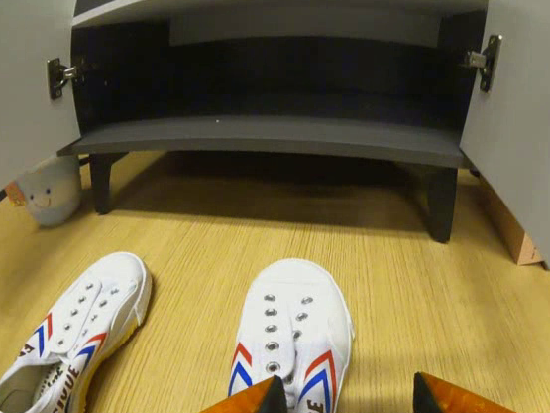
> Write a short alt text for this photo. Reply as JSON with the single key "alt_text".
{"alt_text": "A pair of white sneakers with red and blue stripes on the floor in front of an open cabinet"}
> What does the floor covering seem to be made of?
It seems to be made of wood or a wood-look material.
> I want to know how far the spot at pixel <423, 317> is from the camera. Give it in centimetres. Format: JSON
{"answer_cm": 24.0}
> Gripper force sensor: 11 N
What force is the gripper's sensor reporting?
11 N
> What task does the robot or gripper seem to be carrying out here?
It seems to be picking up the shoes to put them away in the open cabinet.
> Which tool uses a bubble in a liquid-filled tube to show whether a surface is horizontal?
A spirit level
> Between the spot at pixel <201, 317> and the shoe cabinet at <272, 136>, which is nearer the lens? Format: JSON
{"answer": "spot at pixel <201, 317>"}
